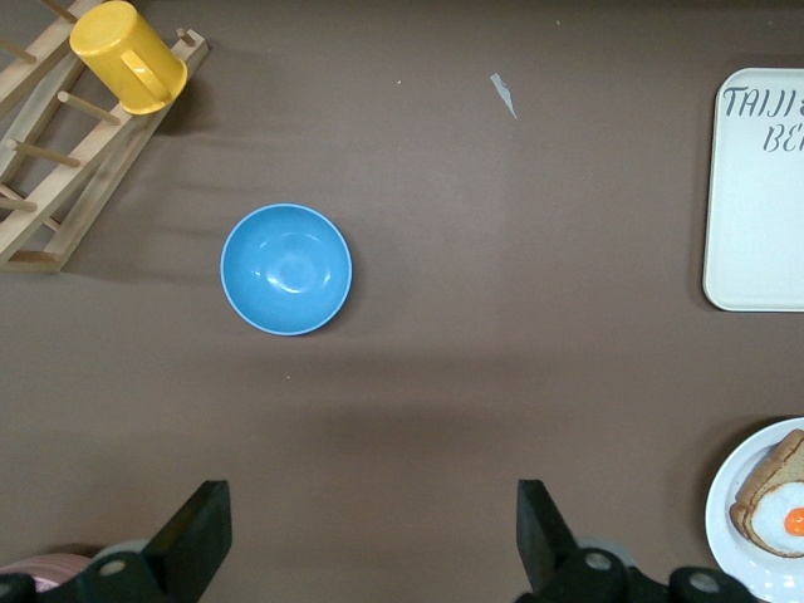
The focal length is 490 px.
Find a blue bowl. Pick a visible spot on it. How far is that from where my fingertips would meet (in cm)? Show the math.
Where the fingertips would meet: at (375, 491), depth ~ 16.4 cm
Blue bowl: at (285, 260), depth ~ 53.5 cm
Forward = object depth - fingertip depth = 53.5 - 16.4 = 37.1 cm
Right of the fingertips ~ -12.2 cm
Down from the fingertips ~ -11.3 cm
Total distance = sqrt(forward**2 + right**2 + down**2) = sqrt(37.1**2 + (-12.2)**2 + (-11.3)**2) = 40.7 cm
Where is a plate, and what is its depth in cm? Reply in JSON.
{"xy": [774, 578], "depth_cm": 56.3}
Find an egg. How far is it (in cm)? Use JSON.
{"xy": [776, 521], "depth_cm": 54.5}
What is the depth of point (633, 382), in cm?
56.2
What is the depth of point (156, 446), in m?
0.566
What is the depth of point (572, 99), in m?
0.534
